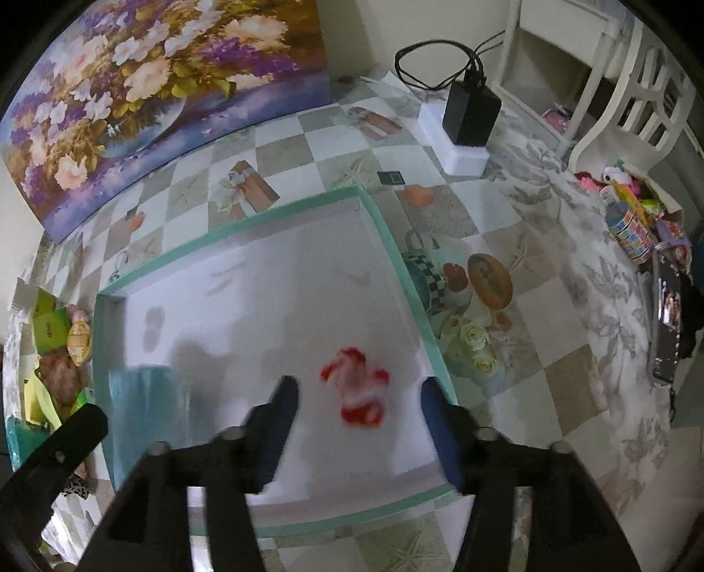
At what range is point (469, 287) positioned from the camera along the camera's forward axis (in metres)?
0.207

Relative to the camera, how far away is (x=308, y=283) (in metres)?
0.207

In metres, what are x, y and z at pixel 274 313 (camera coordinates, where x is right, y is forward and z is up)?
(-0.063, 0.200, -0.003)

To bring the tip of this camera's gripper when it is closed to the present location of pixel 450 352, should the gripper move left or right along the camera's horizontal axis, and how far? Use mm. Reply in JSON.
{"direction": "right", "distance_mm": 68}

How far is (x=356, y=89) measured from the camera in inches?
12.57

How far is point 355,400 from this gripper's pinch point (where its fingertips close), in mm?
53

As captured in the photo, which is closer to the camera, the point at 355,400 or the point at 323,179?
the point at 355,400

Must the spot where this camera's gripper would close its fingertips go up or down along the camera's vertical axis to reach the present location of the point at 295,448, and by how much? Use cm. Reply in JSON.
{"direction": "down", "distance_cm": 6.0}

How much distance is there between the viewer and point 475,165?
0.239 metres

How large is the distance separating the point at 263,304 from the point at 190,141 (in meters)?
0.303

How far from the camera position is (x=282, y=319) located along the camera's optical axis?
198mm

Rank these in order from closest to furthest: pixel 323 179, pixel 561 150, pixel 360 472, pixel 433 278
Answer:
1. pixel 360 472
2. pixel 433 278
3. pixel 323 179
4. pixel 561 150

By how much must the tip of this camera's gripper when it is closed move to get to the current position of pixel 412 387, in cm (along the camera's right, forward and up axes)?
(3.8, 5.0, -1.7)

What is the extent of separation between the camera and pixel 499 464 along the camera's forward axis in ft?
0.190

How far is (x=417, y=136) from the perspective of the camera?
271mm

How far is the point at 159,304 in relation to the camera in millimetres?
207

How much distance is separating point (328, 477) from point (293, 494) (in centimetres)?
3.0

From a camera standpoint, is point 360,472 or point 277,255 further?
point 277,255

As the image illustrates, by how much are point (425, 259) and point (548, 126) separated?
15.86 inches

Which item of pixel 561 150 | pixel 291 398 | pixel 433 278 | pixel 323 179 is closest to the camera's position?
pixel 291 398

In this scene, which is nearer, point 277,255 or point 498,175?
point 277,255

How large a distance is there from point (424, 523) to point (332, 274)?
205 mm

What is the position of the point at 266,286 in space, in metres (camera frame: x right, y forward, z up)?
(-0.072, 0.208, 0.019)

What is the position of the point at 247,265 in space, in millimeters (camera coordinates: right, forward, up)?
(-92, 215, 38)

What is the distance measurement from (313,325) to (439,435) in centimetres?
13.1

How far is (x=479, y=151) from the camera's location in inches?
8.96

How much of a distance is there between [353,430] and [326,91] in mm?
409
